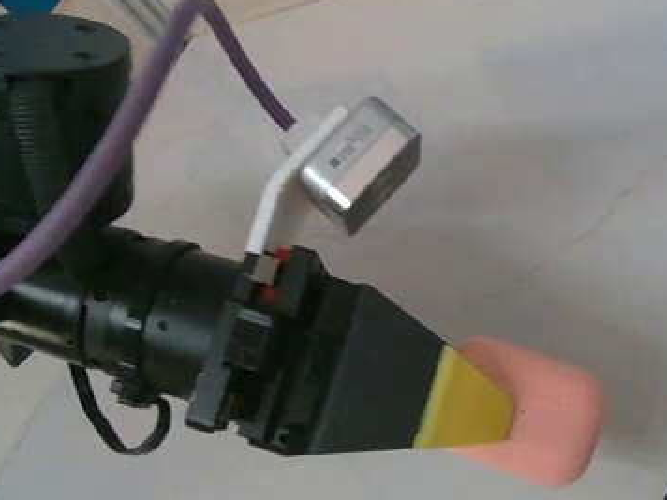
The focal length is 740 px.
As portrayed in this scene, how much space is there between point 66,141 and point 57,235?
0.128 ft

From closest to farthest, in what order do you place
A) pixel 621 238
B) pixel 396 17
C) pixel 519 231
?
pixel 621 238
pixel 519 231
pixel 396 17

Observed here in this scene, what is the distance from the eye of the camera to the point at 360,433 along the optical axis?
0.24 metres

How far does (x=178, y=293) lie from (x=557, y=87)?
0.30 metres

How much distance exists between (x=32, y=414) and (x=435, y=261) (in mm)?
378

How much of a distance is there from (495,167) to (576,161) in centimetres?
5.2

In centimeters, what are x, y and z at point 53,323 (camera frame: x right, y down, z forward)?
(-10.3, 2.7, 26.9)

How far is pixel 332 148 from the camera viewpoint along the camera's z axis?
26.5 cm

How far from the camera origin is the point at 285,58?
727 mm

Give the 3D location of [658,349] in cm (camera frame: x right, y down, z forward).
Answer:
(14.2, 4.3, 31.8)

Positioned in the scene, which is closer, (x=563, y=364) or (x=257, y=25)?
(x=563, y=364)

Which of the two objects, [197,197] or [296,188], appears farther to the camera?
[197,197]

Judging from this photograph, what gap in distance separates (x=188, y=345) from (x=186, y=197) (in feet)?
1.41

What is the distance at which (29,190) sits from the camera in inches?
9.44

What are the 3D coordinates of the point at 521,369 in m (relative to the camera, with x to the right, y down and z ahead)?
(0.067, 0.043, 0.261)

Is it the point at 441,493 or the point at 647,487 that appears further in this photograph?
the point at 441,493

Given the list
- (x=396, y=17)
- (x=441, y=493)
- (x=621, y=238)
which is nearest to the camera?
(x=441, y=493)

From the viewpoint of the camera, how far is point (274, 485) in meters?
0.40

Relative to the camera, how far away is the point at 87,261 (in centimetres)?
26.3

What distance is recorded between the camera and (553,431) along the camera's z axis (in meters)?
0.25

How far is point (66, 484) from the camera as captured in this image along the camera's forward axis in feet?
1.69

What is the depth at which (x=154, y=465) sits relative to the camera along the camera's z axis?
0.47 meters

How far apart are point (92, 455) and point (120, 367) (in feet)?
0.94
